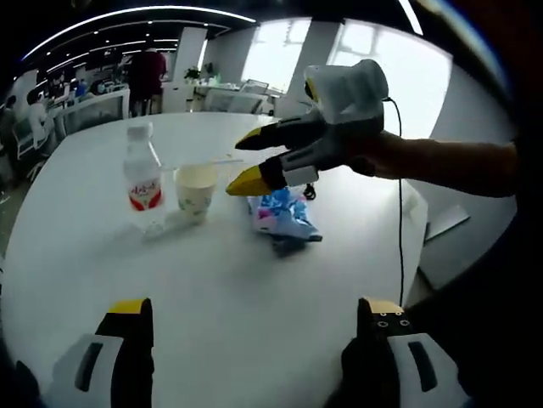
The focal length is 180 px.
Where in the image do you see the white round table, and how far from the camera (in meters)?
(212, 280), 0.240 meters

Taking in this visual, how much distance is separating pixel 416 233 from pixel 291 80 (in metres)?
3.534

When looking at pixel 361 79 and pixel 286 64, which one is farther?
pixel 286 64

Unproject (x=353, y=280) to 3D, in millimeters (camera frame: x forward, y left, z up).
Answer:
(287, -163, -120)

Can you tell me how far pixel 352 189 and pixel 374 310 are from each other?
50.5 centimetres

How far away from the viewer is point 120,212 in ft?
0.891

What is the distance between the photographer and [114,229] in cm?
24.6

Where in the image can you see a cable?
[399, 229]

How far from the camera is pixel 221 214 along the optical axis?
330mm

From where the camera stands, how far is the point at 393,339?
0.053 metres

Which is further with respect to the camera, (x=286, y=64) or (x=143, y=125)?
(x=286, y=64)

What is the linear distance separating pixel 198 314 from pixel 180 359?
70 millimetres

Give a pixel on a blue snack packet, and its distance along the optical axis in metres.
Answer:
[284, 217], 0.295 metres

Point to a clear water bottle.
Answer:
(142, 180)

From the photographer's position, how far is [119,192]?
0.996 feet

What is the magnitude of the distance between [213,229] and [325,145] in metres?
0.223

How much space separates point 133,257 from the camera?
226 mm

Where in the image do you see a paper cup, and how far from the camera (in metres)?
(195, 189), 0.254 metres

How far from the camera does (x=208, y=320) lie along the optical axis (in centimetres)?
19.8

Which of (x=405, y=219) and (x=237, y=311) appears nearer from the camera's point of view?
(x=237, y=311)

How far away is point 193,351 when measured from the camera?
0.536 ft

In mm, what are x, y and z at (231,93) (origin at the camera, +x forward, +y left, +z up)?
(960, 214, 791)
